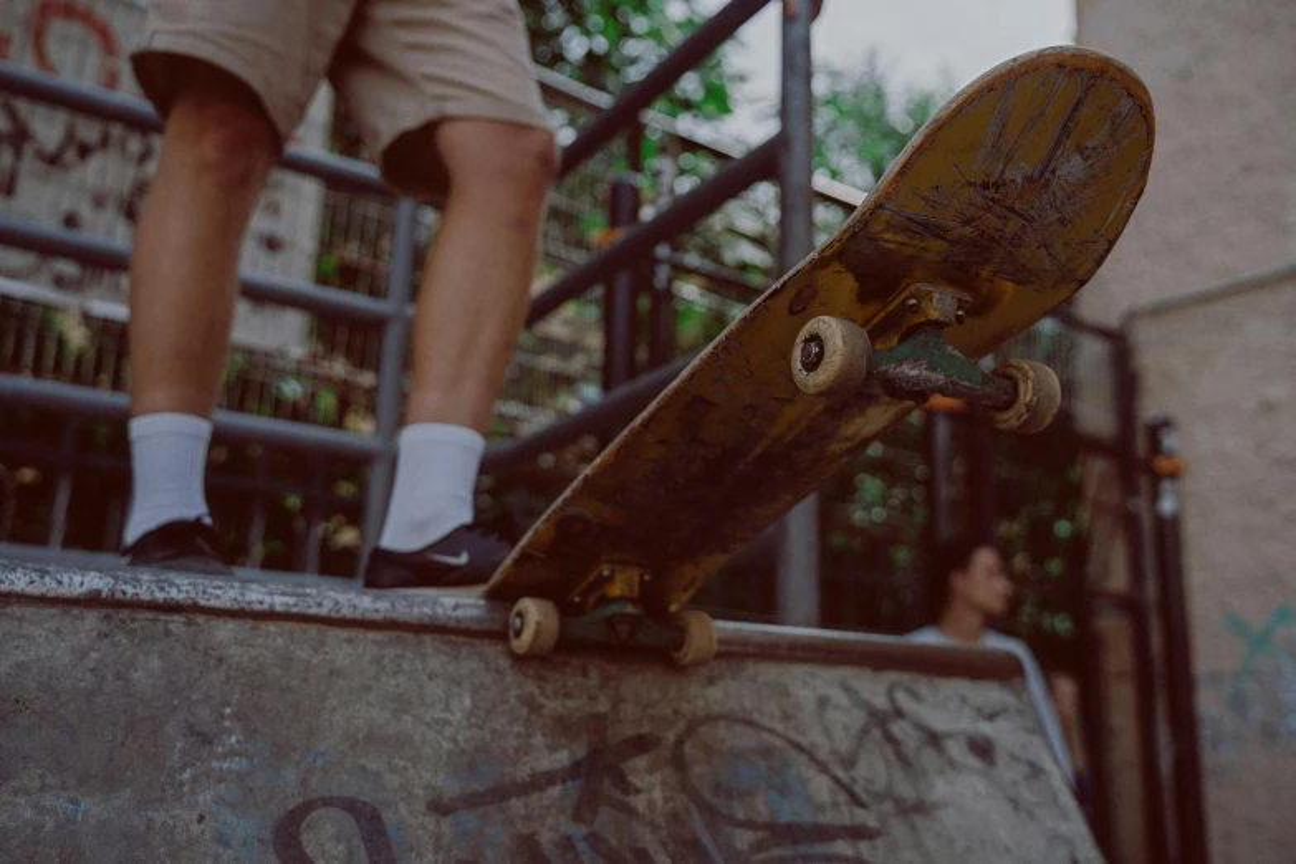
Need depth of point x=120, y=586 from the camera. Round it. 1.3 meters
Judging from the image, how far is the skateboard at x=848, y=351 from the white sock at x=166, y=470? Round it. 0.7 meters
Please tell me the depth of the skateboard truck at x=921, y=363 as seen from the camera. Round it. 1.2 meters
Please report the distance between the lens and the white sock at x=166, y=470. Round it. 1.5 meters
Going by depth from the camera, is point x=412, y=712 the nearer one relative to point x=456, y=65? Yes
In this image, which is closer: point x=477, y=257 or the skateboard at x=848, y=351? The skateboard at x=848, y=351
